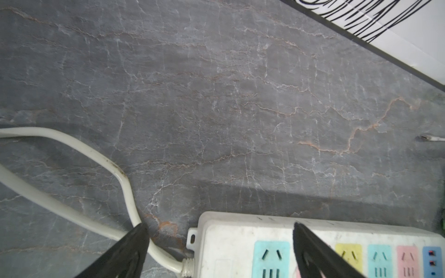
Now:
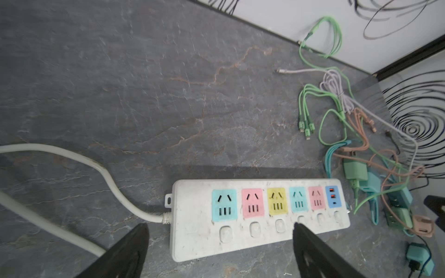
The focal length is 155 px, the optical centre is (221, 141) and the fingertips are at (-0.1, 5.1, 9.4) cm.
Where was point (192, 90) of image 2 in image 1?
[322, 160]
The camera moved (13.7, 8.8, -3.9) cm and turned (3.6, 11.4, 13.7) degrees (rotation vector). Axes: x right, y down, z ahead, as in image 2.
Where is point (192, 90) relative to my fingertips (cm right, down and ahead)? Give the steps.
In image 1: (322, 160)
Lens distortion: small
Without the rotation = (322, 160) rotated by (-3.6, -11.4, -13.7) degrees = (286, 149)
Disparity in x = 286 - 192 = 94 px
Pixels from centre = 286 - 221 = 65 px
Depth = (focal length * move right - pixels from centre * move ahead) / disparity = (155 * 13.7 - 65 * (-3.9)) / 94 = (2123.5 - (-253.5)) / 94 = 2377 / 94 = 25.3 cm
Right of the camera ~ -4.6 cm
Down from the camera ~ -7.8 cm
From the fingertips = (right, down, depth) - fingertips = (-4.6, -7.8, 25.3) - (-0.1, 5.1, 9.4) = (-4.5, -12.9, 15.9) cm
Between the fingers? no
